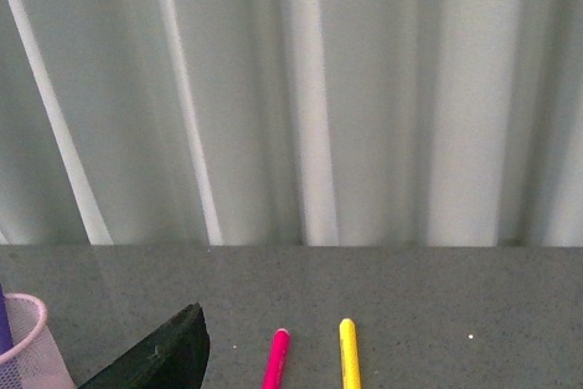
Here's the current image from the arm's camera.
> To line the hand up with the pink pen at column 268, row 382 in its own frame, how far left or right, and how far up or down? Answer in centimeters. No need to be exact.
9 left, 28 down
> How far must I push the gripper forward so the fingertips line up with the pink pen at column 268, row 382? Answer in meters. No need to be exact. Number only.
0.23
